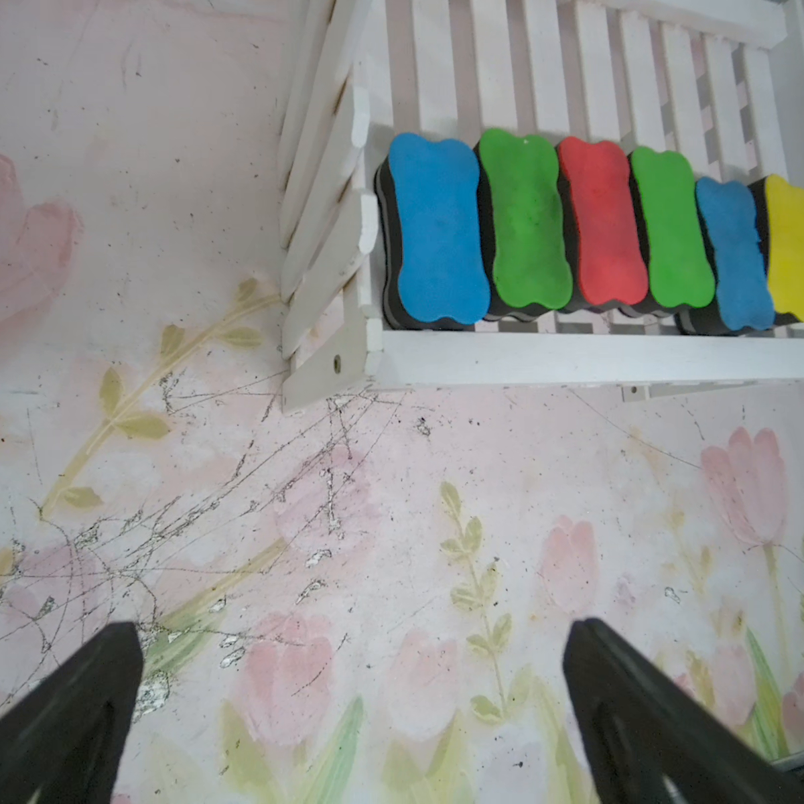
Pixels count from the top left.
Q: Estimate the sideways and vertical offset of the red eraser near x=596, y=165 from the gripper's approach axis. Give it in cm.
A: 10.7 centimeters right, 8.1 centimeters up.
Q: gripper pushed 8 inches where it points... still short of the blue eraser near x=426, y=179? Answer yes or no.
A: No.
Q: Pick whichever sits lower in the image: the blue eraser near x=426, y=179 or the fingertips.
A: The fingertips.
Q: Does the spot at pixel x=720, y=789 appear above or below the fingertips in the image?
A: Below.
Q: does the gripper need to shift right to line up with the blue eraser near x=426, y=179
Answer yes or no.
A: Yes.
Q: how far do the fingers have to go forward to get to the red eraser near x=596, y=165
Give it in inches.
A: 6.1 inches.
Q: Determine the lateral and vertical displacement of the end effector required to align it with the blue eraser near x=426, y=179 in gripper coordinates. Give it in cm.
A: 2.8 centimeters right, 7.8 centimeters up.
